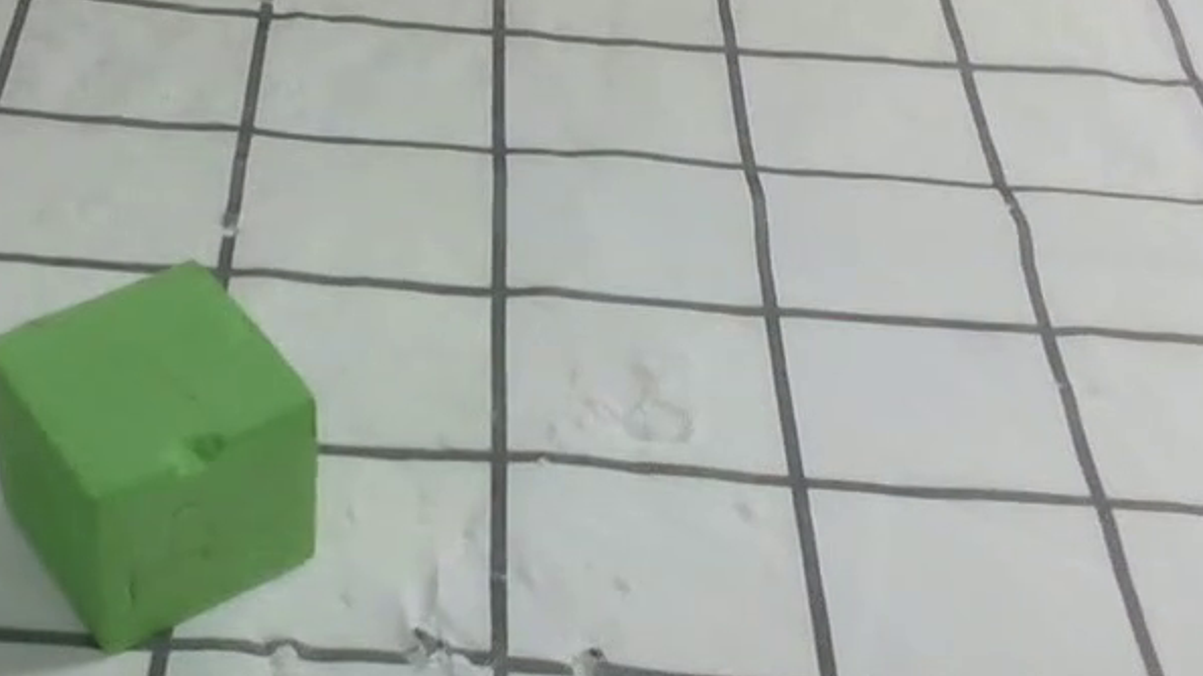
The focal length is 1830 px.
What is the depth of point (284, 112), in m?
0.351
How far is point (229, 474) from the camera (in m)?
0.245
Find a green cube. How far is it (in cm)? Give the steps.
Position in the image: (150, 401)
Endpoints: (86, 302), (230, 596)
Apparent size = sqrt((230 - 86)^2 + (596 - 302)^2) = 327 px
Physical size ≈ 4.7 cm
Distance from the camera = focal length * physical size / apparent size = 1830 * 4.7 / 327 = 26.3 cm
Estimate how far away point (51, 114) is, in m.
0.346
